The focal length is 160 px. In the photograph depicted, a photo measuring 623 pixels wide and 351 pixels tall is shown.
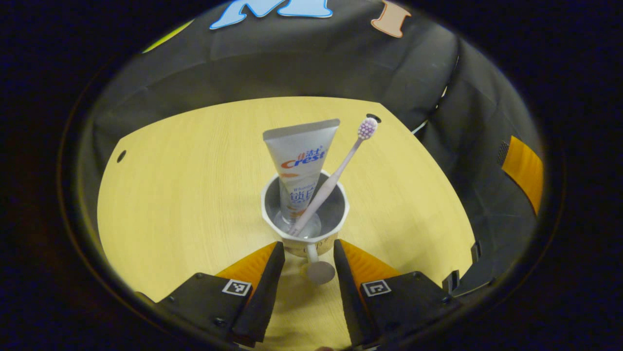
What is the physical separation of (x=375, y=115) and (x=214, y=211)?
0.597 m

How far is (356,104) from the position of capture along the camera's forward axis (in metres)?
0.535

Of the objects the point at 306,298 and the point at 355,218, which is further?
the point at 355,218

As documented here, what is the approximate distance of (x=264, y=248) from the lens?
0.416ft

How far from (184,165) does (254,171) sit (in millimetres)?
173

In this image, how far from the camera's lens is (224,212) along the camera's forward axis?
228 mm

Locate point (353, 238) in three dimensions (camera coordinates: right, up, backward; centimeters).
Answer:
(7.2, -11.2, -24.2)

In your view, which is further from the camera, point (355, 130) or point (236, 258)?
point (355, 130)

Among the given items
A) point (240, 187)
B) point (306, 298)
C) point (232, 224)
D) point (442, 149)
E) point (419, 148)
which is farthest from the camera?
point (442, 149)

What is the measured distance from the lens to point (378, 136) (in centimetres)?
42.7

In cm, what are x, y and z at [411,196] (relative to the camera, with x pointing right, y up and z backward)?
(23.6, -4.3, -31.4)

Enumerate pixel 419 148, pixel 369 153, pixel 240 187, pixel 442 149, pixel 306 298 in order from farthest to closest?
pixel 442 149 > pixel 419 148 > pixel 369 153 > pixel 240 187 > pixel 306 298

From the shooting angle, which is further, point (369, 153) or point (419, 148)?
point (419, 148)

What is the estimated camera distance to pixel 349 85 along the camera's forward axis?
485mm

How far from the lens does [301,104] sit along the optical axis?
46.1 centimetres

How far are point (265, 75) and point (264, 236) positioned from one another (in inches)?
20.54

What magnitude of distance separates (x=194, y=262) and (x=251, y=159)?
252 mm

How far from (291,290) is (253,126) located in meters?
0.411

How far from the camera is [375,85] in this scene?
48.9 cm

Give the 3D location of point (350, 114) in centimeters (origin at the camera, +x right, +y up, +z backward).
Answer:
(13.2, 25.2, -47.1)

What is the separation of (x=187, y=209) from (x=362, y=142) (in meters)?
0.443

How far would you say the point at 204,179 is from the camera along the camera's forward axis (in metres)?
0.253

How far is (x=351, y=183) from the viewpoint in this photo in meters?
0.308
